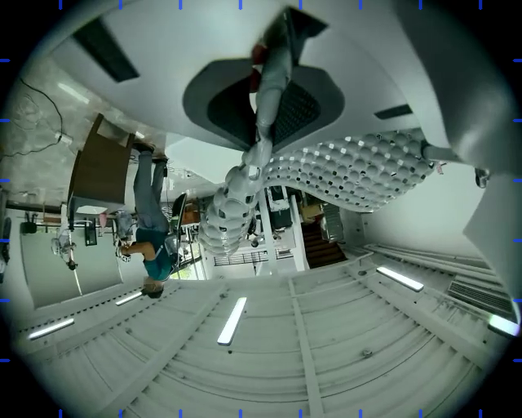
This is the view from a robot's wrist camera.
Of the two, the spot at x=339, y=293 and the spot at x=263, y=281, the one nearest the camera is the spot at x=339, y=293.
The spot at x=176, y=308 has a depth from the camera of 2.21 m.
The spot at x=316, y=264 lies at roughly 3.84 m from the camera.
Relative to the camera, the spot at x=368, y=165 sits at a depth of 0.20 m.
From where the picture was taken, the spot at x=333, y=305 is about 1.88 m away.
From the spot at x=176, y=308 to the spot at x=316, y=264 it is 4.26 m.
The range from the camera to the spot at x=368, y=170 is 0.20 m.
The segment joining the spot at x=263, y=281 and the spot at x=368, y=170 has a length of 3.60 m.
